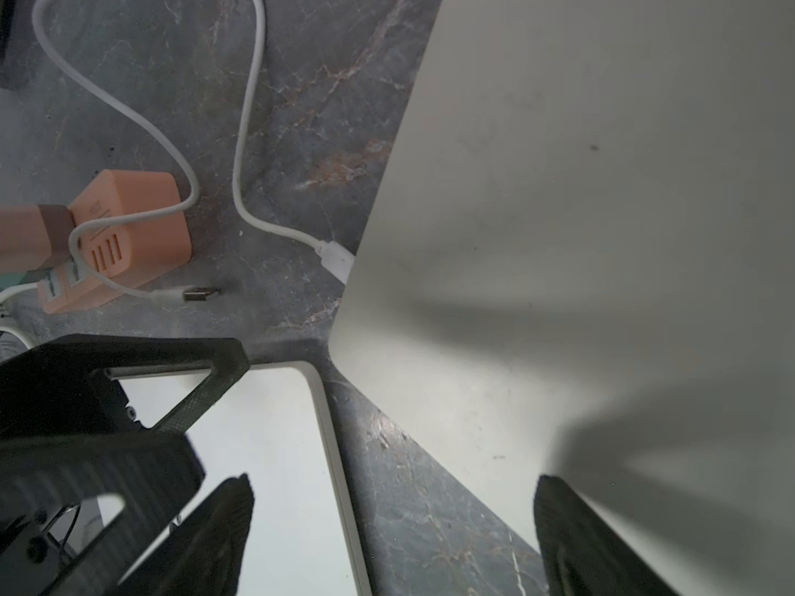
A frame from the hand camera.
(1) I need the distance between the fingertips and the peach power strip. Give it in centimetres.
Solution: 17.4 centimetres
